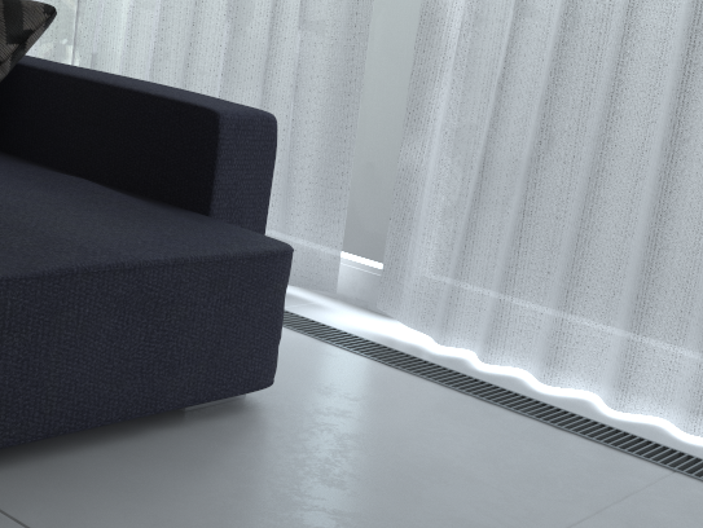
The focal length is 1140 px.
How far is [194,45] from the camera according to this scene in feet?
10.2

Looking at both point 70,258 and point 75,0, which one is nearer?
point 70,258

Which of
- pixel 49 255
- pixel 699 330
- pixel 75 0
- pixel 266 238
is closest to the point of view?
pixel 49 255

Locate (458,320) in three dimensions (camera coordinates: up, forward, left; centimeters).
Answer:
(-13, 258, -24)

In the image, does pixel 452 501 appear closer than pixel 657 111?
Yes

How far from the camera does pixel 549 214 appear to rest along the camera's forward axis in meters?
2.42

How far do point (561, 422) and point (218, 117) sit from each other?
884mm

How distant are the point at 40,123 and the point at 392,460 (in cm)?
114

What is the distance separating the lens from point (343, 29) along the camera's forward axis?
9.20 feet

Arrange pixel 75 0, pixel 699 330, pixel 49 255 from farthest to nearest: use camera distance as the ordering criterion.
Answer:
1. pixel 75 0
2. pixel 699 330
3. pixel 49 255

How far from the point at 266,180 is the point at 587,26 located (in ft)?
2.40

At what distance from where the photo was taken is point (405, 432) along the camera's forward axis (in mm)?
2046

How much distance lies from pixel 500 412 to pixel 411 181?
2.12 ft

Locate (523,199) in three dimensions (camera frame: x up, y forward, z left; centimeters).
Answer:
(14, 242, -37)

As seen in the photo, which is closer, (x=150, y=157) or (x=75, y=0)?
(x=150, y=157)

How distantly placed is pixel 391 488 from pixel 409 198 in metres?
1.00

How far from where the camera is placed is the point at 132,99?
7.60 feet

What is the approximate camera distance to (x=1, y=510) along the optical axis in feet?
5.03

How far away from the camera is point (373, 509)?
5.59 feet

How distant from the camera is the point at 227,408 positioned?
204cm

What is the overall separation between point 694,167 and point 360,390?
30.9 inches

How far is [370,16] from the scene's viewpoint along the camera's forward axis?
273 centimetres

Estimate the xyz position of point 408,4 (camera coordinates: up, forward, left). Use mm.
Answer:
(641, 2795, -141)
